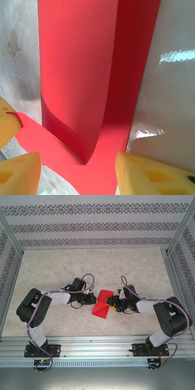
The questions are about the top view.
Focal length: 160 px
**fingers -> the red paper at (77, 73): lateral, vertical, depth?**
0.0 inches to the left, then 1.7 inches up, then 1.2 inches forward

